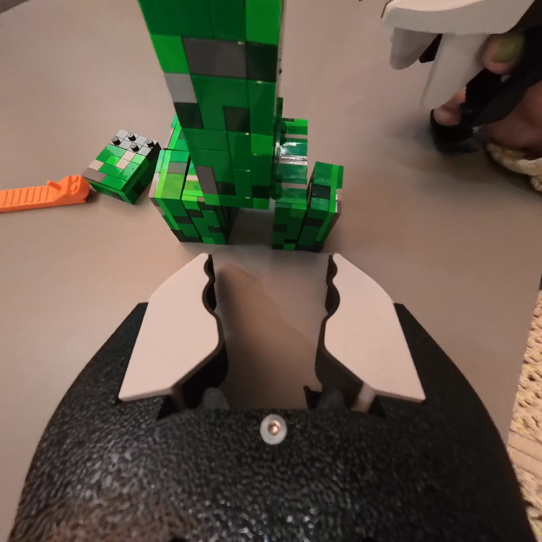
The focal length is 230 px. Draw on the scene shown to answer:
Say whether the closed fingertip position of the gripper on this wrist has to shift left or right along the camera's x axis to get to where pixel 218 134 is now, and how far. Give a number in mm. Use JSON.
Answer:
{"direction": "left", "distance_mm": 19}

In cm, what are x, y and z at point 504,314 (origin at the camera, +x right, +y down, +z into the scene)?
(15.5, 2.9, 15.2)

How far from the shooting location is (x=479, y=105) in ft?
0.434

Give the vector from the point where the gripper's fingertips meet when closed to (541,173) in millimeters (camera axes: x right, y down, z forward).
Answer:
(204, -65, 28)

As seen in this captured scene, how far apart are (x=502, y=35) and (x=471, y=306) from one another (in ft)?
0.476

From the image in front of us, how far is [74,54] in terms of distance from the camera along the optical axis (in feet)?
0.744

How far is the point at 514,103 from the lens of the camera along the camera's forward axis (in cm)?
12.9

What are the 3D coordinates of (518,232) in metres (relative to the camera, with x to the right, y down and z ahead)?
(0.189, -0.030, 0.174)

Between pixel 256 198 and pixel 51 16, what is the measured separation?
1.192ft

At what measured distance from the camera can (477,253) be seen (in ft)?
0.546

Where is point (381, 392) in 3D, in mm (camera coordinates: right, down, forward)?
(30, 32, 61)

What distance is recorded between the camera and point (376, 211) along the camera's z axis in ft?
0.579

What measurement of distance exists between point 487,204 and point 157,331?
24.8 centimetres

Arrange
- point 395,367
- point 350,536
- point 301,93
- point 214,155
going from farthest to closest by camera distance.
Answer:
point 301,93
point 214,155
point 395,367
point 350,536

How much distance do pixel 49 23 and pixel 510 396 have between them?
1.700ft

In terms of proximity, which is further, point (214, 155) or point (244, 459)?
point (214, 155)

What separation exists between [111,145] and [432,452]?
0.768 ft

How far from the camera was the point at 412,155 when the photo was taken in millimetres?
197

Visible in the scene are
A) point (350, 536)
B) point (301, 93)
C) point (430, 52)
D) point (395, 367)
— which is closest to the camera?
point (350, 536)

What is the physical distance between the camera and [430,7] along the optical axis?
3.85 inches

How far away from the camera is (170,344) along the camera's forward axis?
7.3cm

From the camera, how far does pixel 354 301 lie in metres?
0.091

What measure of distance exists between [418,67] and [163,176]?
11.57 inches

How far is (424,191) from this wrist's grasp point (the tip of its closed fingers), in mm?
142

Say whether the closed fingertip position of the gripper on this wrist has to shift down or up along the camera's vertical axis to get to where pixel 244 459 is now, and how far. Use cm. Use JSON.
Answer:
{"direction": "down", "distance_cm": 4.6}

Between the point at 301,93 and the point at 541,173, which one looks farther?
the point at 301,93
